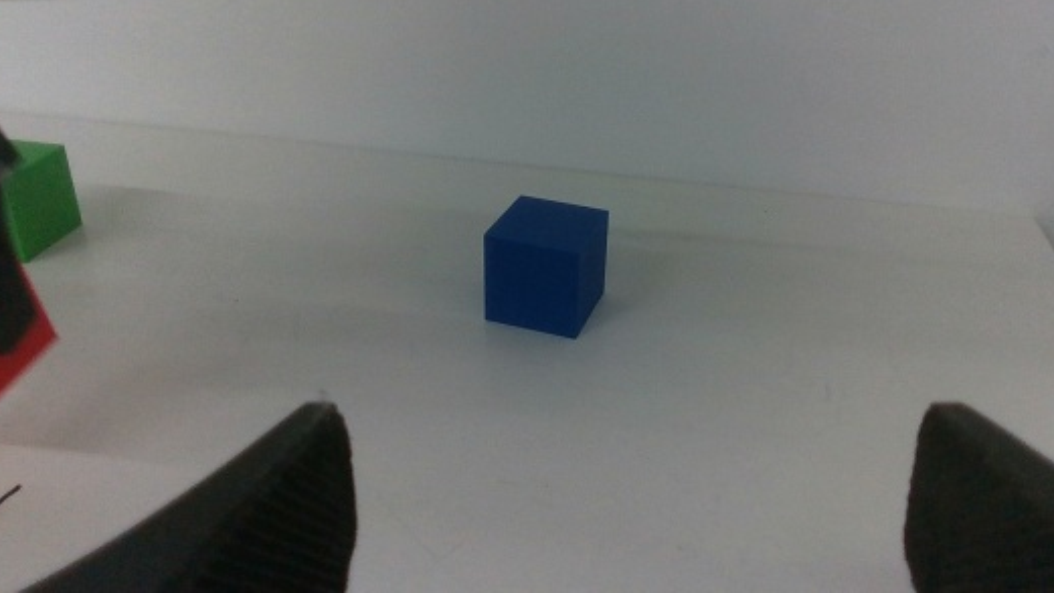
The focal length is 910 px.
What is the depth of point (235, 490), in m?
0.092
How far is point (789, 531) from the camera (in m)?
0.349
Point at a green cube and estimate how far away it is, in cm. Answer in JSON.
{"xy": [33, 197], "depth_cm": 50.8}
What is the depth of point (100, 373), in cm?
42.1
